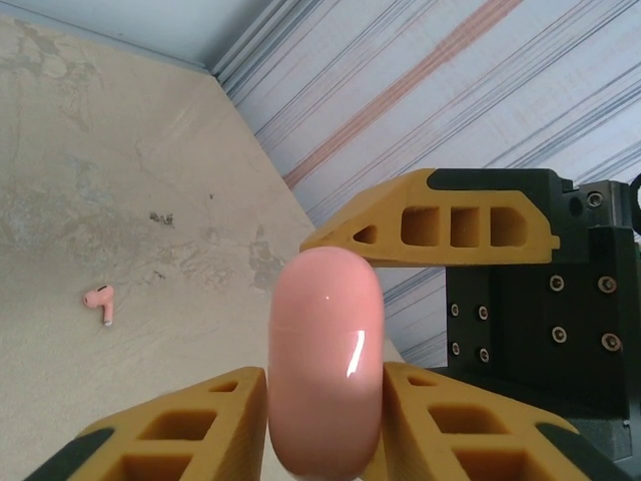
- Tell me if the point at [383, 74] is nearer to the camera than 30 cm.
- no
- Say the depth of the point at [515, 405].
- 6.5 cm
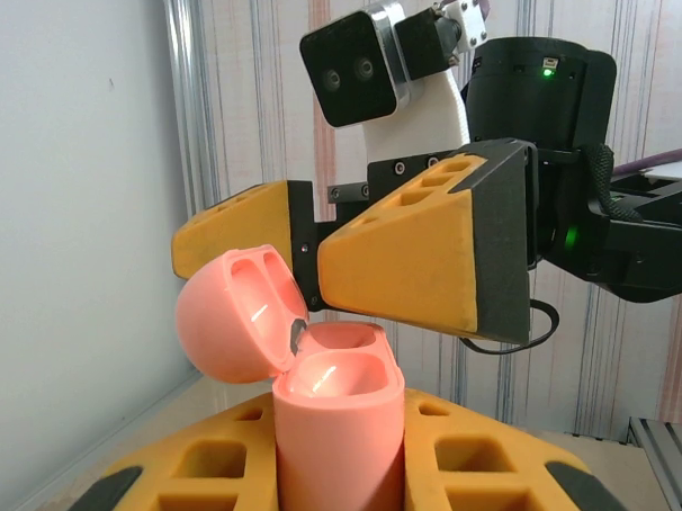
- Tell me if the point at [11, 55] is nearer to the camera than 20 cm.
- no
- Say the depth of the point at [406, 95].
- 17.7 cm
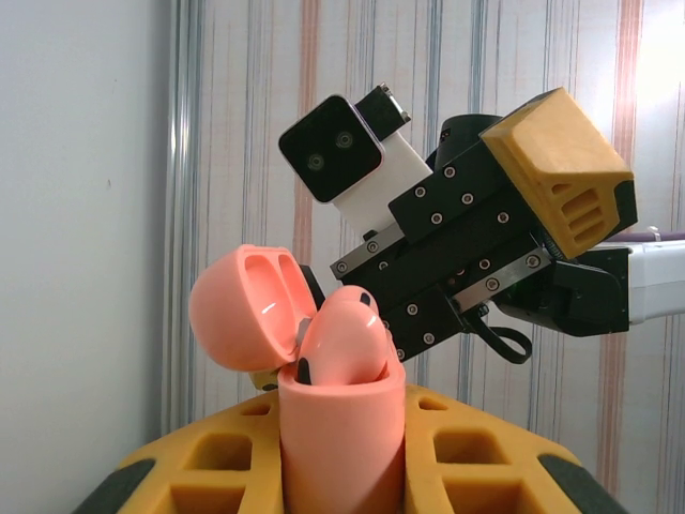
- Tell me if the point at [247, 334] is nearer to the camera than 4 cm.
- no
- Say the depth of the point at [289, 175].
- 78.5 cm
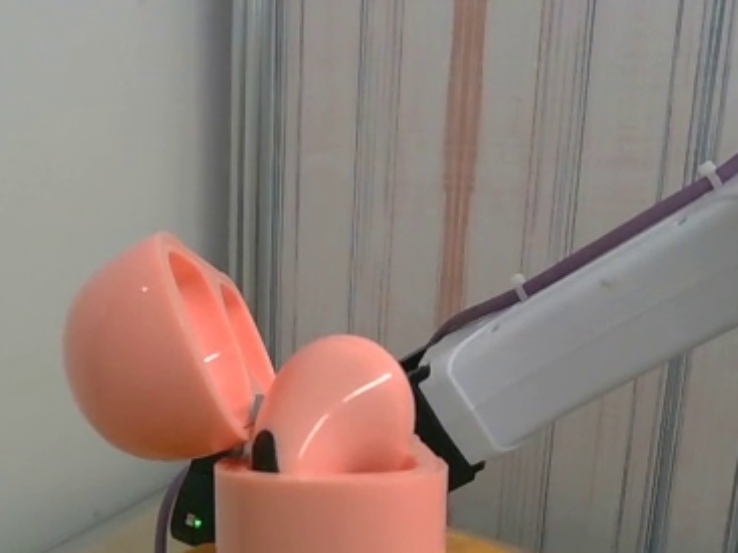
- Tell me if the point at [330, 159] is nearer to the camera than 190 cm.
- yes
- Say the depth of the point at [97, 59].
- 77.4 cm
